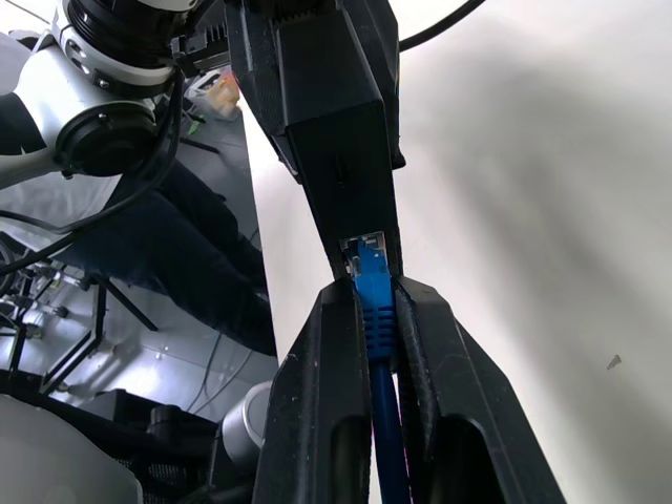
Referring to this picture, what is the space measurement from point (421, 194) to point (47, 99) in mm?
213

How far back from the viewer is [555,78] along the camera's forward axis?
23.2 centimetres

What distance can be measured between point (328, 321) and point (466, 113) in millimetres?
228

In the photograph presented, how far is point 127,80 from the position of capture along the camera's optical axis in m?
0.216

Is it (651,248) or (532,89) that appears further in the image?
(532,89)

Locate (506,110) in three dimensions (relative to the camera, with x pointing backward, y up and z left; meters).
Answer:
(-0.242, 0.083, -0.104)

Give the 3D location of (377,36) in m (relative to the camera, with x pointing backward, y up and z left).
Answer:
(-0.096, 0.051, -0.011)

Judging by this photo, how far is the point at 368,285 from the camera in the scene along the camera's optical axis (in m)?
0.091

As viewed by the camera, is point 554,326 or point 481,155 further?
point 481,155

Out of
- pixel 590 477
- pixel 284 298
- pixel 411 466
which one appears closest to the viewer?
pixel 411 466

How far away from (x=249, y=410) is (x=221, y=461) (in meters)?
0.054

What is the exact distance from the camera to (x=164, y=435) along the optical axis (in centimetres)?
50.7

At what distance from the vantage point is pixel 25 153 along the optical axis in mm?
222

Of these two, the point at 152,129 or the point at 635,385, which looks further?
the point at 152,129

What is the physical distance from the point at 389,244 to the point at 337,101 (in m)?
0.036

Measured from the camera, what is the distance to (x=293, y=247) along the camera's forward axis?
30.1 centimetres

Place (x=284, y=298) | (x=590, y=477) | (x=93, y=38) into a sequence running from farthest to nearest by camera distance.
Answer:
(x=284, y=298) > (x=93, y=38) > (x=590, y=477)

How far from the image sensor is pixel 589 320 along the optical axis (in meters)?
0.168

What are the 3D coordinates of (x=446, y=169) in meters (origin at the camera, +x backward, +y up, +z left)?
(-0.248, 0.049, -0.070)

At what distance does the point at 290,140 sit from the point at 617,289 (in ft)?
0.516

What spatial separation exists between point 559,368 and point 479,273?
5.7cm

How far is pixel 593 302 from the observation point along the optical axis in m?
0.170

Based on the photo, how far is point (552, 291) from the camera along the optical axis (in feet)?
0.596
